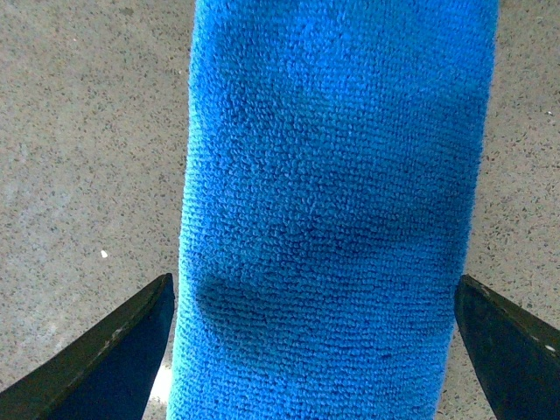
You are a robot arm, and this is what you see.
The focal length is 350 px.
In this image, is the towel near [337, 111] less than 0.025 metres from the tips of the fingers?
No.
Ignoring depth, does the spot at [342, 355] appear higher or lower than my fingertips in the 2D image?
Lower.
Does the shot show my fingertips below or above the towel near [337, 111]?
Below.
